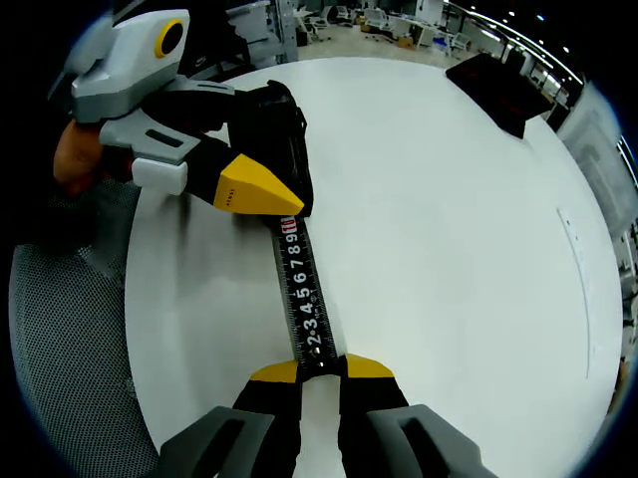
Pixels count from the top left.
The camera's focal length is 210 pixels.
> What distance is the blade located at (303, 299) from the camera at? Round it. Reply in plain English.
Roughly 12 centimetres from the viewpoint.
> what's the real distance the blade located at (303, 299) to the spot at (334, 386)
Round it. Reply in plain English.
Looks like 6 centimetres.
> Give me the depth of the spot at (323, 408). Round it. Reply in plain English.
11 centimetres, roughly.
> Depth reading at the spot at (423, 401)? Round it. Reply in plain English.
The camera is 11 centimetres from the spot at (423, 401).
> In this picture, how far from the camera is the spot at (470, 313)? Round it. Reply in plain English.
Maybe 13 centimetres.
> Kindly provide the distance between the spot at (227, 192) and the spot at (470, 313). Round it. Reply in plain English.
Looks like 19 centimetres.
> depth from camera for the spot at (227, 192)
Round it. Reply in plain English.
Roughly 10 centimetres from the viewpoint.
